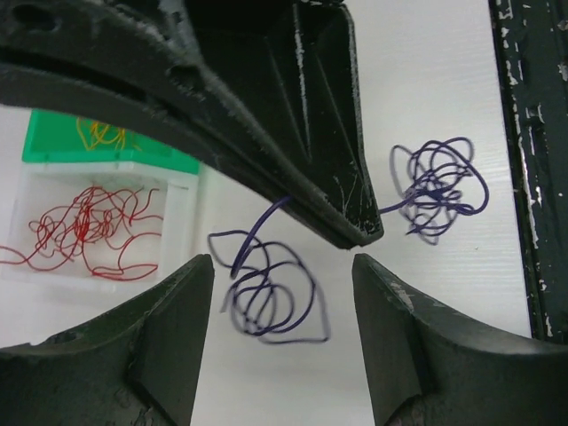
Is the green tray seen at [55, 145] left or right of the gripper, and by how much (meters)? Just the number. Positive means right. -> -0.249
How far is the green tray in front of your fingers, counting only the direction they point (meters)? Just the number. -> 0.242
